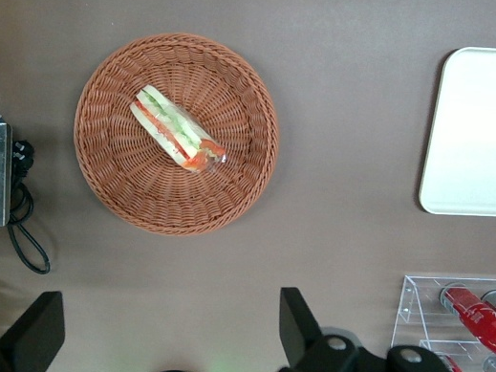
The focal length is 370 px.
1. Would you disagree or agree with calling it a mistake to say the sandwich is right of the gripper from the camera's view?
Agree.
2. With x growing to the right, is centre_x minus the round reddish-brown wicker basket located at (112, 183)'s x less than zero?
No.
